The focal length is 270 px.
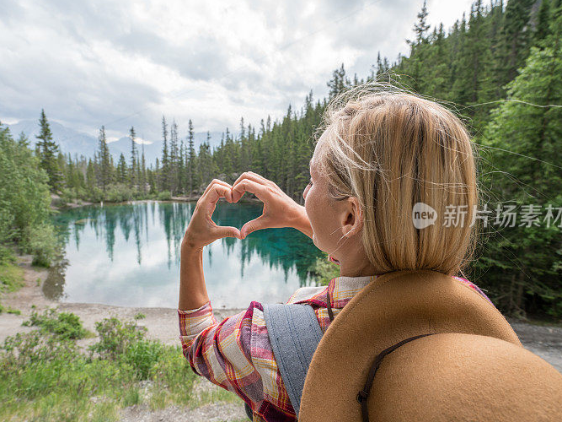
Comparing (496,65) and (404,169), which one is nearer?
(404,169)

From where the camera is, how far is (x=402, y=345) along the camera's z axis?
0.60 m

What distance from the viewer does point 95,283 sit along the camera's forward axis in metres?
19.9

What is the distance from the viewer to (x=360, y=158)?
76cm

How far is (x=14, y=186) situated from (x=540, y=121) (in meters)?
32.4

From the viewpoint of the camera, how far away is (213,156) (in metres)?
70.5

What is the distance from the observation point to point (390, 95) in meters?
0.90

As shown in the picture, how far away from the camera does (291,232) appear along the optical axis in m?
33.4

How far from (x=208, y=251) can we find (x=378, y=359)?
28.4 metres

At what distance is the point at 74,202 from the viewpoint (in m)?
54.6

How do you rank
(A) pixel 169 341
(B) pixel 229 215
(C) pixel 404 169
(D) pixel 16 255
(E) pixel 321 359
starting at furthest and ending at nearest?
(B) pixel 229 215 > (D) pixel 16 255 > (A) pixel 169 341 > (C) pixel 404 169 > (E) pixel 321 359

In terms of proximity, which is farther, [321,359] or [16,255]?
[16,255]

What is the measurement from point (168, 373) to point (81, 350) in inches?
217

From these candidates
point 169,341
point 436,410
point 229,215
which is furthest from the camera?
point 229,215

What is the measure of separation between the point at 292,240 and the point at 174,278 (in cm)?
1322

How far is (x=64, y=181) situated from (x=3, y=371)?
62.7 m

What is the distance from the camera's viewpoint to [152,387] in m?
5.22

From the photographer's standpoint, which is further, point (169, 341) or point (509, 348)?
point (169, 341)

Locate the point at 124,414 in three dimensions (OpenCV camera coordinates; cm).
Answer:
(-255, 330, 406)

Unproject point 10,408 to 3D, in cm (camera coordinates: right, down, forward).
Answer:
(-405, 296, 363)

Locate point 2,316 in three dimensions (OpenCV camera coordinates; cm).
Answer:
(-1311, 498, 1145)

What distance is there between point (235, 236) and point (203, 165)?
67405 millimetres

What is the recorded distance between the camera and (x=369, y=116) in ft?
2.60
